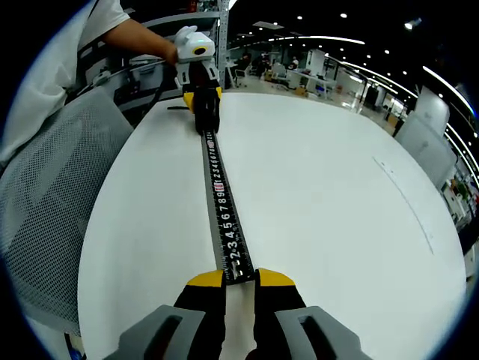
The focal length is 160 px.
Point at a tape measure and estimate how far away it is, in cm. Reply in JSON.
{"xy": [232, 253], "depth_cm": 12.7}
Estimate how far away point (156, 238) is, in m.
0.138
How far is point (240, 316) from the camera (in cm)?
9.8
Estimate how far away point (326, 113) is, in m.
0.496
